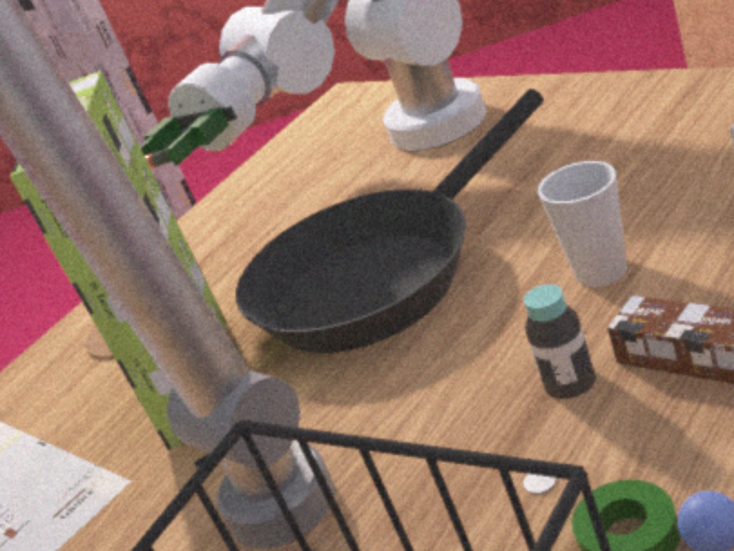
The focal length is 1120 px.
Q: Give me the range from the camera to the cup @ (588, 220).
A: It's about 37.3 inches away.
Q: Work out how far the spot at pixel (383, 223) is from the camera's viewpoint.
A: About 46.9 inches.
Q: How far back from the lens is the spot at pixel (111, 193)?
A: It's about 27.8 inches away.
